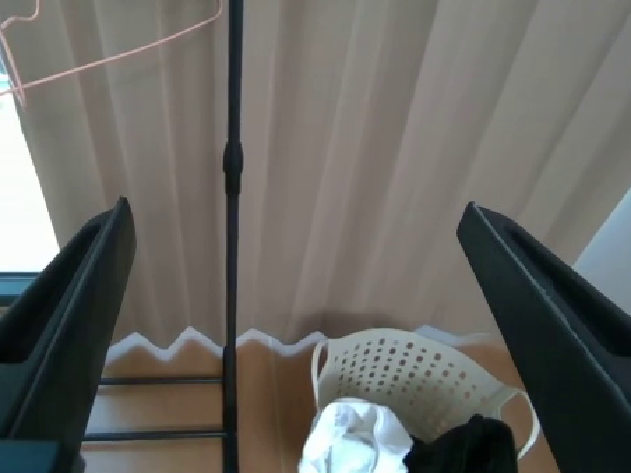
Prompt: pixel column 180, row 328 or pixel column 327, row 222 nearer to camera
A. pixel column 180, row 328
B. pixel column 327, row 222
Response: B

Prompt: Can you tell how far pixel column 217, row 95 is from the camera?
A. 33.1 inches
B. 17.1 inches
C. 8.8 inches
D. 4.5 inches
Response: A

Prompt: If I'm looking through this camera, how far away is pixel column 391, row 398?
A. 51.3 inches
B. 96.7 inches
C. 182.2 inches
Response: A

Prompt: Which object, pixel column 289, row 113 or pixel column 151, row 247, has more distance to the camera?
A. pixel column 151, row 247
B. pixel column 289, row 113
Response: A

